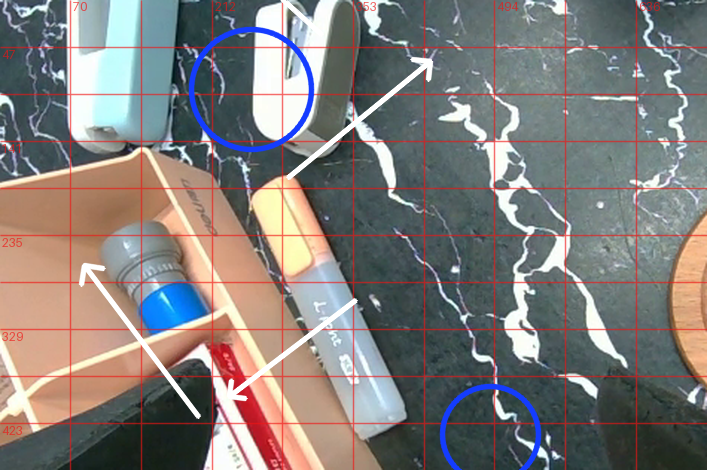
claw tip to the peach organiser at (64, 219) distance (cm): 20
